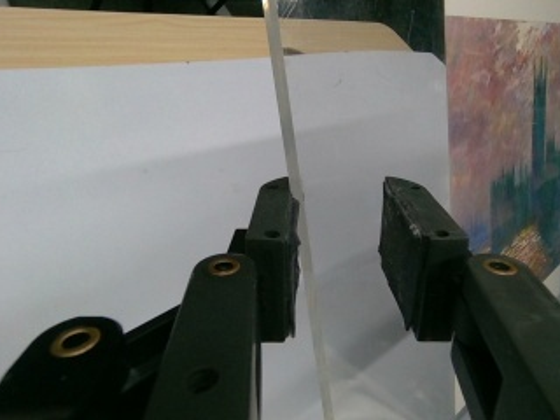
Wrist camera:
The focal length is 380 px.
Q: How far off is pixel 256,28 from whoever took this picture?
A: 18.1 inches
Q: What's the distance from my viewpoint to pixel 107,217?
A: 9.7 inches
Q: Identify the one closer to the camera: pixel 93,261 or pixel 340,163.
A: Pixel 340,163
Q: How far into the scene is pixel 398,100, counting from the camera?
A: 4.7 inches
